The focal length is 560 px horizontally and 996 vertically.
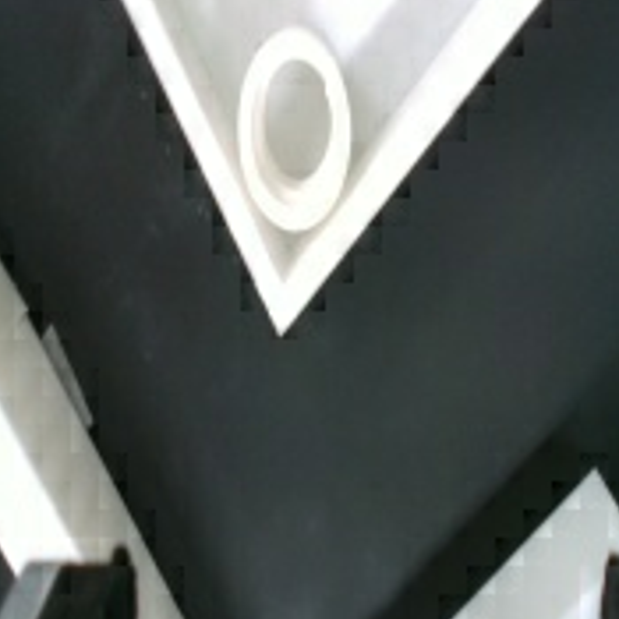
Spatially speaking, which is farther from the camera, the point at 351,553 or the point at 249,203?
the point at 351,553

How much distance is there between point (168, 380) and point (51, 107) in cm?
6.4

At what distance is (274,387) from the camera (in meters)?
0.21

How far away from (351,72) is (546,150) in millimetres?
69

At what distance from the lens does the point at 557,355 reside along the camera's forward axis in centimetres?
20.4

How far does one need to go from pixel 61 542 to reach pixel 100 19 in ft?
0.32

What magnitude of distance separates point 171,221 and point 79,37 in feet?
0.14

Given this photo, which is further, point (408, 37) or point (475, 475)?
point (475, 475)

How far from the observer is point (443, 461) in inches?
8.32

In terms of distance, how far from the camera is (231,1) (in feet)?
0.60

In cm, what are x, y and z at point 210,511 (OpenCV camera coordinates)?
(-3.8, 4.3, 21.5)

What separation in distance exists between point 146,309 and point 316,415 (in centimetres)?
6.5

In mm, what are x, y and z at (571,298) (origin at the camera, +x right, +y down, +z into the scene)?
(95, -2, 200)

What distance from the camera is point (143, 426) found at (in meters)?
0.21

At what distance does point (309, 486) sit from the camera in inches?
8.39

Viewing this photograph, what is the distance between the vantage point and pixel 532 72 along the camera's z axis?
0.19 metres

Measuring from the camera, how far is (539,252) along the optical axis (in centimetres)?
19.7

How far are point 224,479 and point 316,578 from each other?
4.2 centimetres

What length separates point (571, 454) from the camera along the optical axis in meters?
0.21

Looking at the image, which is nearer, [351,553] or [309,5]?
[309,5]

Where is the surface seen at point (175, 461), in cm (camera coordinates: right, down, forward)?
(-5.0, 3.2, 21.1)
